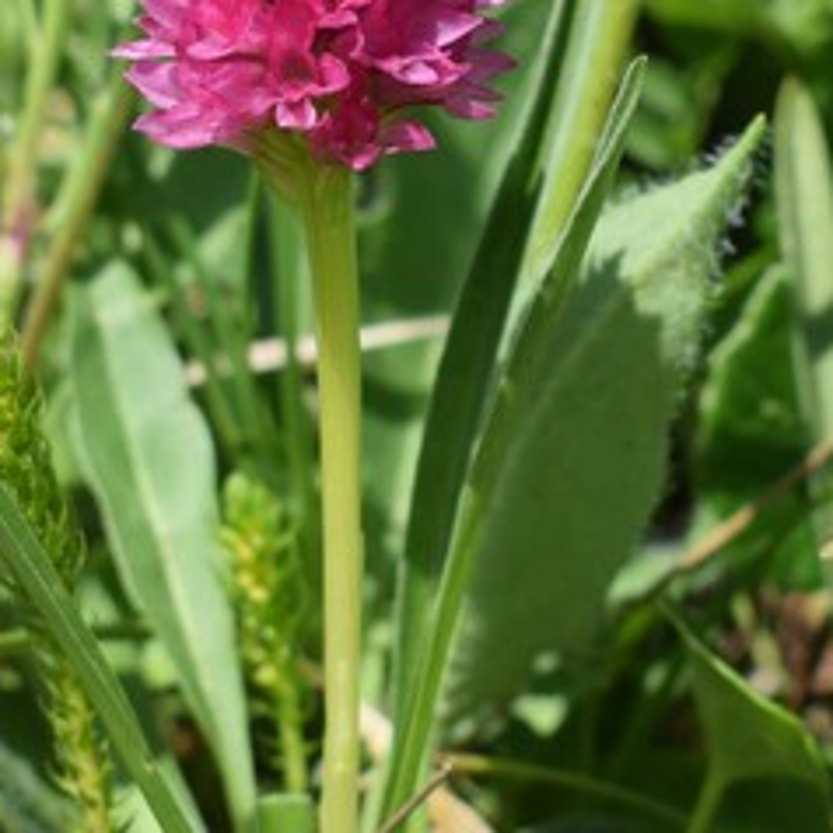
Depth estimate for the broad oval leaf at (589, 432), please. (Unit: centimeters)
25.3 cm
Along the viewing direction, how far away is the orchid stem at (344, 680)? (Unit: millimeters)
231 mm
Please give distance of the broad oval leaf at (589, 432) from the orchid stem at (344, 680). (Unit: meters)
0.033 m
